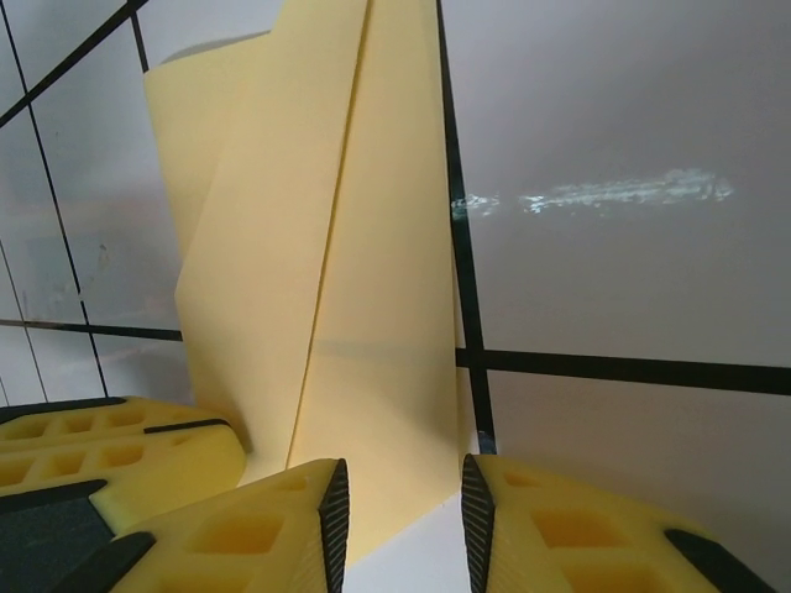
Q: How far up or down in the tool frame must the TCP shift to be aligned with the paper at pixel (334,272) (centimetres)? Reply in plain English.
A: The up/down offset of the paper at pixel (334,272) from the tool axis, in the gripper's frame, is 2.8 cm up.
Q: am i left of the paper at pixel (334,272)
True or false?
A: False
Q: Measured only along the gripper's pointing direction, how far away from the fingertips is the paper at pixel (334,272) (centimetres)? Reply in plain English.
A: The approach depth from the fingertips to the paper at pixel (334,272) is about 3.6 cm.
